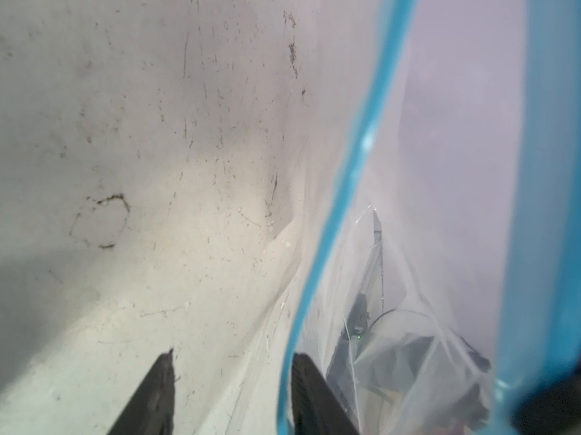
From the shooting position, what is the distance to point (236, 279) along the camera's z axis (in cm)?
19.3

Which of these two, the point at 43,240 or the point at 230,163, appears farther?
the point at 230,163

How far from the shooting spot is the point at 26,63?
7.9 centimetres

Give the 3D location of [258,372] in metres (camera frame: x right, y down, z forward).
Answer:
(-0.025, 0.105, 0.228)

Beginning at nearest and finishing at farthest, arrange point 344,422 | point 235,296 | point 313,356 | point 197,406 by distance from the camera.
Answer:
point 344,422 < point 197,406 < point 235,296 < point 313,356

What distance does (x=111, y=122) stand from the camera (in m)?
0.11

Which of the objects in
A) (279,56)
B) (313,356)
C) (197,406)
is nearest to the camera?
(197,406)

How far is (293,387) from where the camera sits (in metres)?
0.10

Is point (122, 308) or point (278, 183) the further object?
point (278, 183)

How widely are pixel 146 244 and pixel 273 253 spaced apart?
12.6 centimetres

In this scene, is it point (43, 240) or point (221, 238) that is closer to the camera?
point (43, 240)

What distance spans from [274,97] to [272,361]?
192mm

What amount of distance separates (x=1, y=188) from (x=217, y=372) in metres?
0.14

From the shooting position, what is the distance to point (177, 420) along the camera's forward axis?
0.15 m

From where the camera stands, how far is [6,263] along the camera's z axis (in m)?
0.08

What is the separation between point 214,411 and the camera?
0.589ft

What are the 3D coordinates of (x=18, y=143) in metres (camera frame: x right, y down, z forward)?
(-0.081, -0.021, 0.079)

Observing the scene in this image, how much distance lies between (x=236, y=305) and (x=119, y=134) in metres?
0.12

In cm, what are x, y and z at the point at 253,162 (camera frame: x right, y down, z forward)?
(-2.6, -3.5, 20.8)

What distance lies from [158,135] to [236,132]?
6.5 centimetres

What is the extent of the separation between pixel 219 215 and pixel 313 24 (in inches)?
8.96

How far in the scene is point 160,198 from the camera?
13.2 cm

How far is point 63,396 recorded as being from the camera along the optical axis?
97mm
